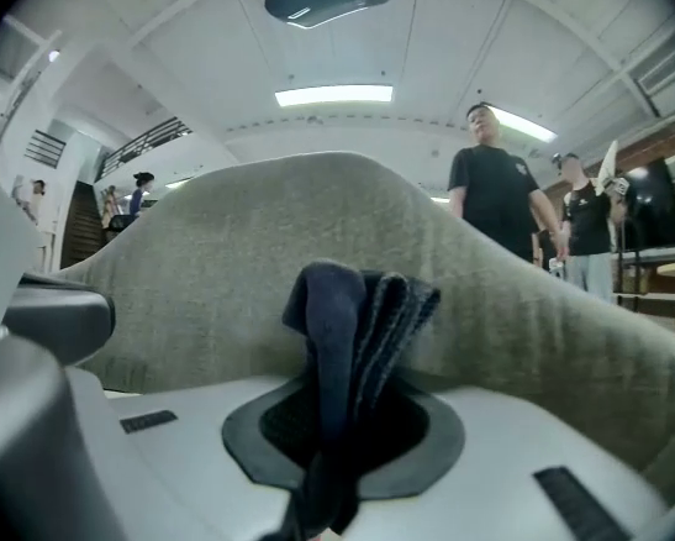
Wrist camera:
Find the depth of the spot at pixel (400,162). Answer in meters.
About 3.12 m
whats closer to the camera the spot at pixel (442,111) or the spot at pixel (295,138)
The spot at pixel (442,111)
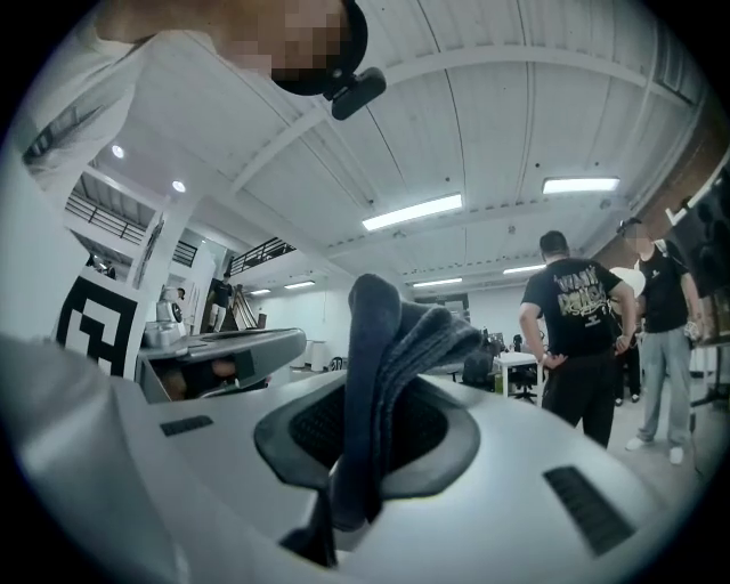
Find the depth of the spot at pixel (454,176). Answer in meters.
About 1.69 m
whats closer to the camera the spot at pixel (314,229) or the spot at pixel (300,366)
The spot at pixel (314,229)
